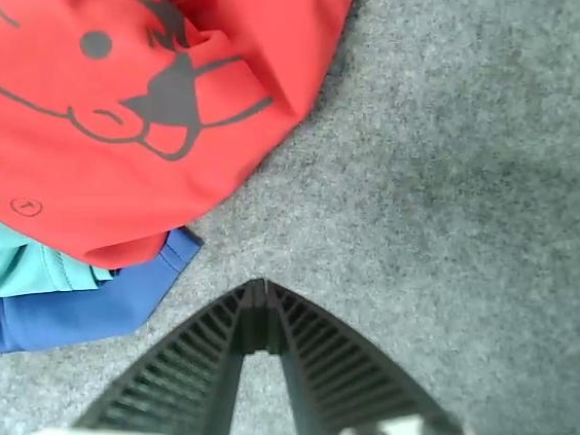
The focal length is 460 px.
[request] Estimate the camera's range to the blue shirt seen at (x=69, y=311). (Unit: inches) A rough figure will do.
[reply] 9 in
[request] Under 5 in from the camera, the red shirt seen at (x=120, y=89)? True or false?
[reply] false
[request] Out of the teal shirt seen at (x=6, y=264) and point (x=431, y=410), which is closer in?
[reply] point (x=431, y=410)
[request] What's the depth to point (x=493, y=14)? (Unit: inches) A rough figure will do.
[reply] 8 in
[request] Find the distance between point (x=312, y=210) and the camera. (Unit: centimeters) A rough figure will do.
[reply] 22 cm
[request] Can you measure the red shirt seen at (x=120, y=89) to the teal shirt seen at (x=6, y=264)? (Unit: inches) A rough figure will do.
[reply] 5 in
